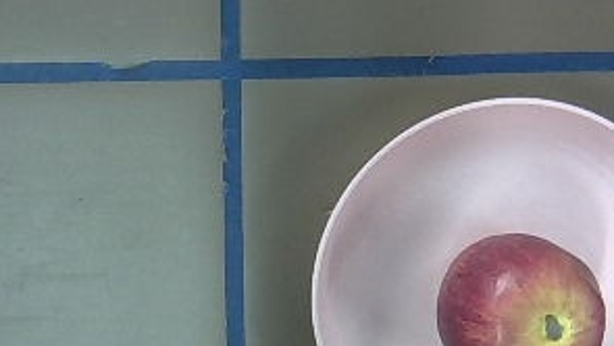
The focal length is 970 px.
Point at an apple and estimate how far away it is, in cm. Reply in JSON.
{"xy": [521, 311], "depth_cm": 43.7}
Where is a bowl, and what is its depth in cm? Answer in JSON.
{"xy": [548, 169], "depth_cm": 49.2}
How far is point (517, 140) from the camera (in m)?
0.48
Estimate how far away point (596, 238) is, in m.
0.50
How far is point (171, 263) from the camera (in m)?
0.50
